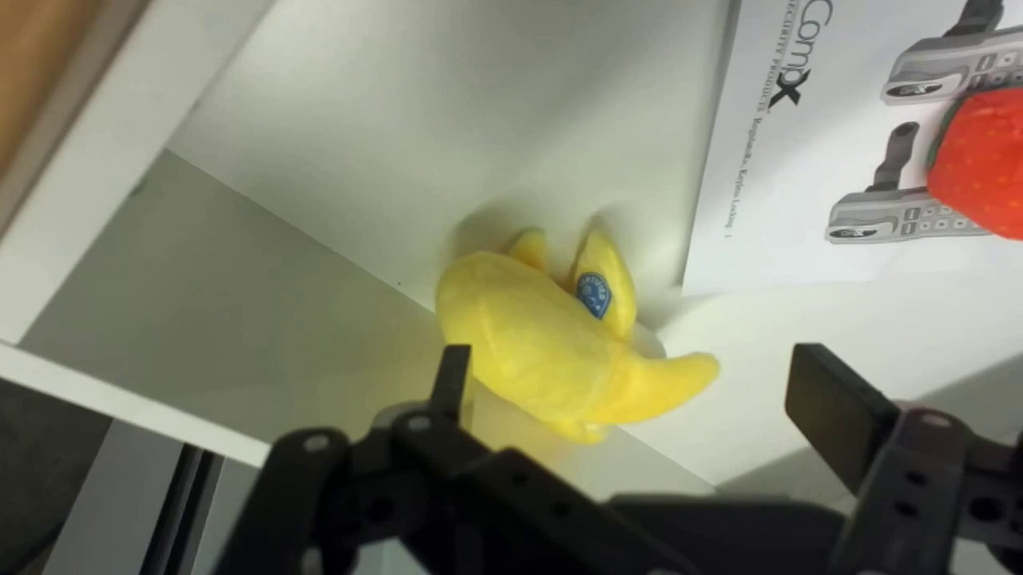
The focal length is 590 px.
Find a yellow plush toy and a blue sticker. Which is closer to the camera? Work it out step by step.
Yellow plush toy: pixel (527, 336), depth ≈ 20.8 cm
Blue sticker: pixel (593, 295), depth ≈ 23.0 cm
Depths: 20.8 < 23.0
Closer: yellow plush toy
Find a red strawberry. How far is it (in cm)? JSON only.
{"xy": [984, 164], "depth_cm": 19.8}
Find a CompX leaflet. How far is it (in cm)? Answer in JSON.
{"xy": [731, 216], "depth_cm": 24.1}
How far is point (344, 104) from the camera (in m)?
0.201
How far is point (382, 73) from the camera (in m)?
0.195
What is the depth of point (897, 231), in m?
0.251
